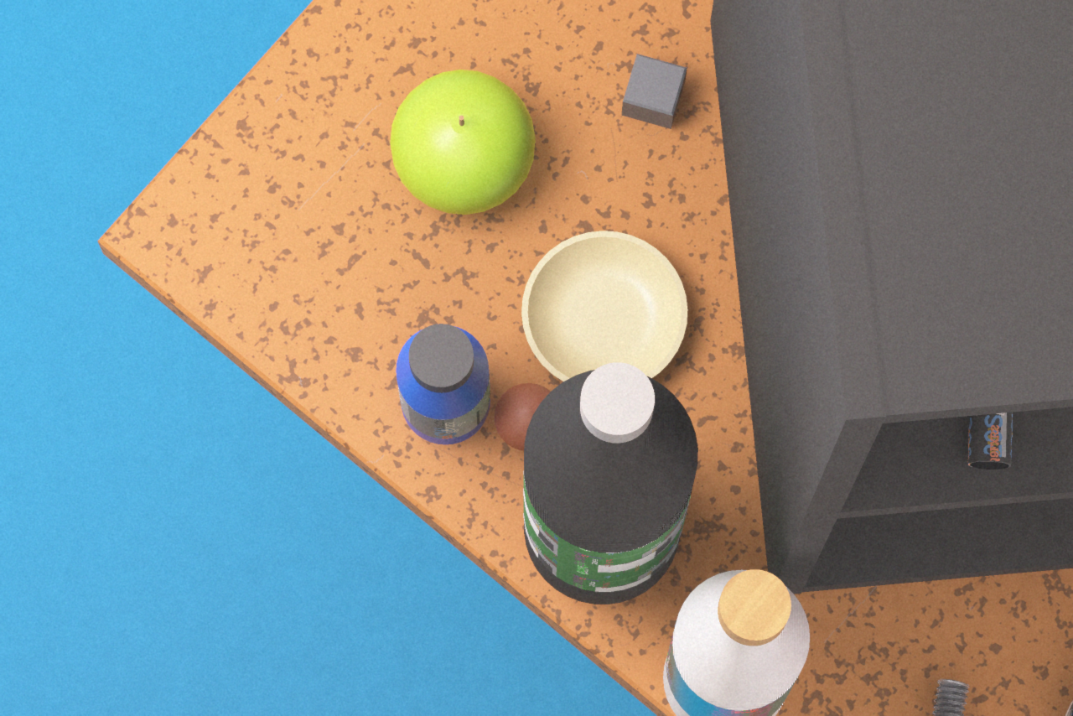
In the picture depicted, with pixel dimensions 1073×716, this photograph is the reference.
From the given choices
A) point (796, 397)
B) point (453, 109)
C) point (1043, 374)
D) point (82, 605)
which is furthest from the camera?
point (82, 605)

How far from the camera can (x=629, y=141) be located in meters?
1.81

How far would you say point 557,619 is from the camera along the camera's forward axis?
1762 millimetres

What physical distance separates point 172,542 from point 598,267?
83.4cm

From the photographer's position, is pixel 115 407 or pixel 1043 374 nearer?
pixel 1043 374

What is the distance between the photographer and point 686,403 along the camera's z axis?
178.5 centimetres

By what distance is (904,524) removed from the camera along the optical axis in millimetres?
1757

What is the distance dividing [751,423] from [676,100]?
0.534ft

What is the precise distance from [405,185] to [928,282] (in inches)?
18.41

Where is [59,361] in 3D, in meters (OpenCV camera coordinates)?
(-0.338, 0.003, 2.587)

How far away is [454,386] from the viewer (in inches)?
66.39

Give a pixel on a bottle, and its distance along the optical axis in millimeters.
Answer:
[736,646], 1556 millimeters

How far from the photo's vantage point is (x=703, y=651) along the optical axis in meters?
1.59

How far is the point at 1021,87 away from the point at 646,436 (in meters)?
0.23

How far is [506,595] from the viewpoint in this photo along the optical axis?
2.55 m

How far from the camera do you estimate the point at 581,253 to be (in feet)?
5.87

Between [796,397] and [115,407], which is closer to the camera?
[796,397]

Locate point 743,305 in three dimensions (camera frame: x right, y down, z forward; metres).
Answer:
(0.101, -0.025, 1.772)
